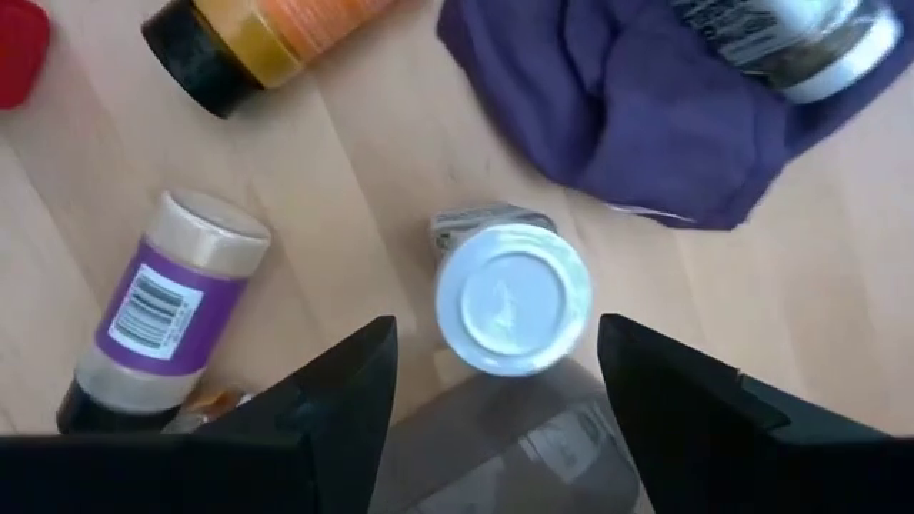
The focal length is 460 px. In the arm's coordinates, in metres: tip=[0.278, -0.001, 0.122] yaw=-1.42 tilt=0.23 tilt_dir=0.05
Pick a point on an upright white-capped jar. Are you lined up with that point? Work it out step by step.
Upright white-capped jar: pixel (510, 299)
Spot straight below the gripper: (491, 311)
Gap right in the image ≈ 0.006 m
Gap up in the image ≈ 0.003 m
Image right, in the arm's axes = (cos(yaw), sin(yaw)) = (cos(-1.42), sin(-1.42)) = (0.150, -0.989)
Image up, in the arm's axes = (-sin(yaw), cos(yaw)) = (0.989, 0.150)
Move = gap right × image right + gap up × image up = 0.006 × (0.150, -0.989) + 0.003 × (0.989, 0.150) = (0.004, -0.005) m
Target = tip + move = (0.278, -0.001) + (0.004, -0.005) = (0.282, -0.006) m
Distance to move = √(0.004² + (-0.005)²) = 0.006 m
Lined up (within 0.02 m)? 0.006 < 0.02, so yes
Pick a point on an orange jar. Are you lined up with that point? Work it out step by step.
Orange jar: pixel (279, 34)
Spot straight below the gripper: (491, 311)
Gap right in the image ≈ -0.078 m
Gap up in the image ≈ 0.094 m
Image right, in the arm's axes = (cos(yaw), sin(yaw)) = (cos(-1.42), sin(-1.42)) = (0.150, -0.989)
Image up, in the arm's axes = (-sin(yaw), cos(yaw)) = (0.989, 0.150)
Move = gap right × image right + gap up × image up = -0.078 × (0.150, -0.989) + 0.094 × (0.989, 0.150) = (0.081, 0.091) m
Target = tip + move = (0.278, -0.001) + (0.081, 0.091) = (0.359, 0.090) m
Distance to move = √(0.081² + 0.091²) = 0.122 m
Lined up (within 0.02 m)? 0.122 ≥ 0.02, so no
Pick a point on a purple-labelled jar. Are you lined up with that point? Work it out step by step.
Purple-labelled jar: pixel (157, 309)
Spot straight below the gripper: (491, 311)
Gap right in the image ≈ -0.129 m
Gap up in the image ≈ -0.013 m
Image right, in the arm's axes = (cos(yaw), sin(yaw)) = (cos(-1.42), sin(-1.42)) = (0.150, -0.989)
Image up, in the arm's axes = (-sin(yaw), cos(yaw)) = (0.989, 0.150)
Move = gap right × image right + gap up × image up = -0.129 × (0.150, -0.989) + (-0.013) × (0.989, 0.150) = (-0.032, 0.126) m
Target = tip + move = (0.278, -0.001) + (-0.032, 0.126) = (0.246, 0.125) m
Distance to move = √((-0.032)² + 0.126²) = 0.130 m
Lined up (within 0.02 m)? 0.130 ≥ 0.02, so no
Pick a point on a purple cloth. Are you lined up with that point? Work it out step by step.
Purple cloth: pixel (627, 99)
Spot straight below the gripper: (491, 311)
Gap right in the image ≈ 0.068 m
Gap up in the image ≈ 0.076 m
Image right, in the arm's axes = (cos(yaw), sin(yaw)) = (cos(-1.42), sin(-1.42)) = (0.150, -0.989)
Image up, in the arm's axes = (-sin(yaw), cos(yaw)) = (0.989, 0.150)
Move = gap right × image right + gap up × image up = 0.068 × (0.150, -0.989) + 0.076 × (0.989, 0.150) = (0.085, -0.056) m
Target = tip + move = (0.278, -0.001) + (0.085, -0.056) = (0.363, -0.057) m
Distance to move = √(0.085² + (-0.056)²) = 0.102 m
Lined up (within 0.02 m)? 0.102 ≥ 0.02, so no
